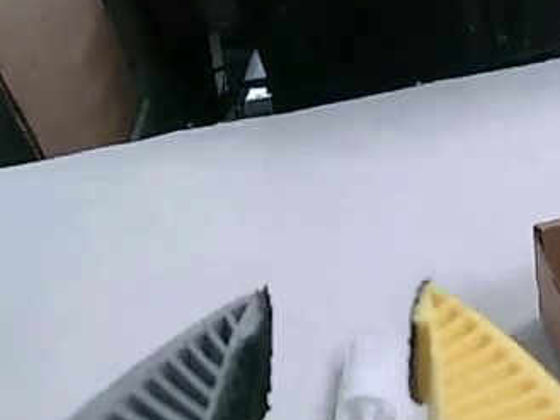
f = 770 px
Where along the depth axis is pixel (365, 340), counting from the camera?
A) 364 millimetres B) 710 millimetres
A)
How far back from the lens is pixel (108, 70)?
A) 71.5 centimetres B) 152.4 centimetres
B)
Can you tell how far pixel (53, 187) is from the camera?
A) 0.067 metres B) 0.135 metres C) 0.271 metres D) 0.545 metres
D)
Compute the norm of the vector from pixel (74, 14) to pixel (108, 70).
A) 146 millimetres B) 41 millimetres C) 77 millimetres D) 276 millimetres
A)
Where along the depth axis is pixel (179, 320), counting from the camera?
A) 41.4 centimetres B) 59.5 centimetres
A)
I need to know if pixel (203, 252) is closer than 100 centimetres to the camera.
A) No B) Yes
B)
